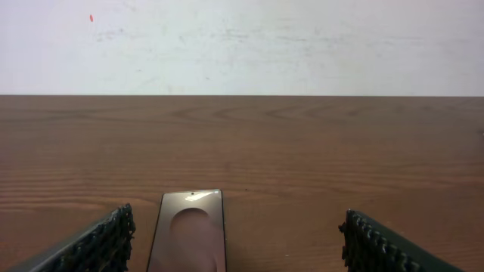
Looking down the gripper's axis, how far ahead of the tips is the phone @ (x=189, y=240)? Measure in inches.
4.8

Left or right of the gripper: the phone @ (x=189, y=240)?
left

